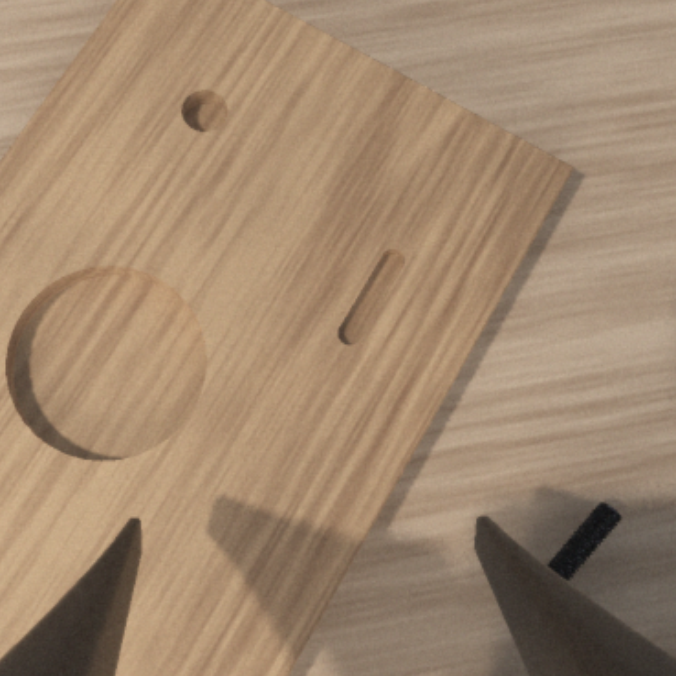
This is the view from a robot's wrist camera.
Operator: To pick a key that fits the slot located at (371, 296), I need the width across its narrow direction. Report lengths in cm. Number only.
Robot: 0.5
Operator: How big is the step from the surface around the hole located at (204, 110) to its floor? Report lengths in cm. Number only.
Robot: 0.6
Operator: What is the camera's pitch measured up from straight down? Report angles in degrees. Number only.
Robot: 16
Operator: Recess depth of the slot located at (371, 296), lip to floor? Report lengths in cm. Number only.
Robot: 0.3
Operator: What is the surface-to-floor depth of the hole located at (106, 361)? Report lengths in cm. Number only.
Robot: 0.7
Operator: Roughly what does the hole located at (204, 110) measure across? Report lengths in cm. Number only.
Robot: 1.1
